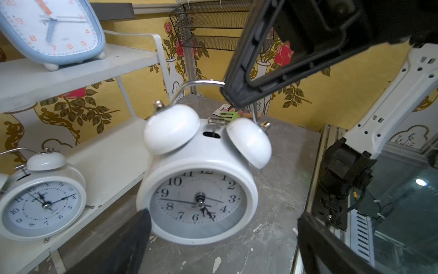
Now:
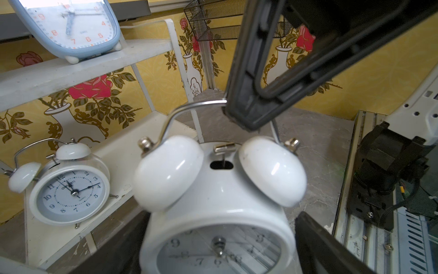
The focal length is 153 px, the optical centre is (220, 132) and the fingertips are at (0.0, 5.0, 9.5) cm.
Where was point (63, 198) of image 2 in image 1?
[33, 211]
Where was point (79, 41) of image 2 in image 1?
[60, 48]
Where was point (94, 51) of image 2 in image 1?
[76, 59]
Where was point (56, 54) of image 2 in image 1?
[33, 59]
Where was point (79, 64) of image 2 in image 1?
[59, 73]
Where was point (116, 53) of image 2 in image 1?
[100, 62]
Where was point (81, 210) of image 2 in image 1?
[53, 223]
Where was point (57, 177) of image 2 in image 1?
[28, 189]
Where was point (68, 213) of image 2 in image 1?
[37, 227]
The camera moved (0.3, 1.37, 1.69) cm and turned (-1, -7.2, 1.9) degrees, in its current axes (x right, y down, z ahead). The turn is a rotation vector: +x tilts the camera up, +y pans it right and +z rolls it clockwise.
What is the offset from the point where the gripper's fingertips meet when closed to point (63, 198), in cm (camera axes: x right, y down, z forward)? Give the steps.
Same point in image 1: (33, 211)
Lens distortion: small
Without the rotation = (33, 211) rotated by (1, 7.2, -1.9) degrees = (78, 203)
Disparity in x = 78 - 63 = 15 px
Pixels from centre = 78 - 220 = -142 px
Depth = (focal length × move right - pixels from centre × move ahead) / disparity = (153 × 0.3 - (-142) × 1.69) / 15 = (45.9 - (-239.98)) / 15 = 285.88 / 15 = 19.1 cm
Right of the camera ≈ -19.6 cm
Down from the camera ≈ 7.7 cm
Offset = (right, down, depth) - fingertips = (-19.6, 7.7, 19.1) - (0.0, 5.0, 9.5) = (-19.6, 2.7, 9.6) cm
Would closing now pinch that exact spot? no
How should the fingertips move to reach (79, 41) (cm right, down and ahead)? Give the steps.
Same point in image 1: (60, 48)
Lens distortion: small
Without the rotation = (60, 48) rotated by (1, 7.2, -1.9) degrees = (92, 59)
Disparity in y = 59 - 41 = 18 px
Pixels from centre = 59 - 132 = -73 px
Depth = (focal length × move down - pixels from centre × move ahead) / disparity = (153 × 1.37 - (-73) × 1.69) / 18 = (209.61 - (-123.37)) / 18 = 332.98 / 18 = 18.5 cm
Right of the camera ≈ -17.0 cm
Down from the camera ≈ -10.4 cm
Offset = (right, down, depth) - fingertips = (-17.0, -10.4, 18.5) - (0.0, 5.0, 9.5) = (-17.0, -15.4, 9.0) cm
Would closing now pinch that exact spot? no
